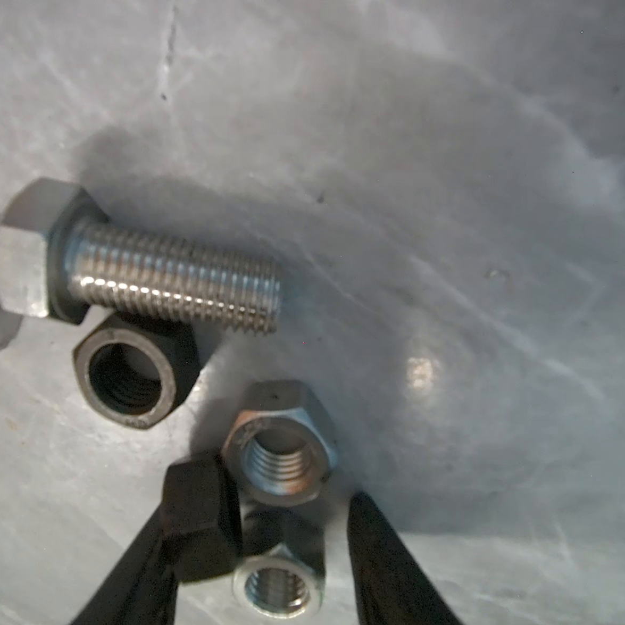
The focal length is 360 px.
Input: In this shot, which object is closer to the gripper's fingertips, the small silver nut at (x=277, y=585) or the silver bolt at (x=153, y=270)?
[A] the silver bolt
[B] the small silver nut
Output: B
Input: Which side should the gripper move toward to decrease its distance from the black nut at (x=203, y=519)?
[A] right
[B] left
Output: B
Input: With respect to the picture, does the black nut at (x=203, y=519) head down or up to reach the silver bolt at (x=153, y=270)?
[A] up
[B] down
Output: A
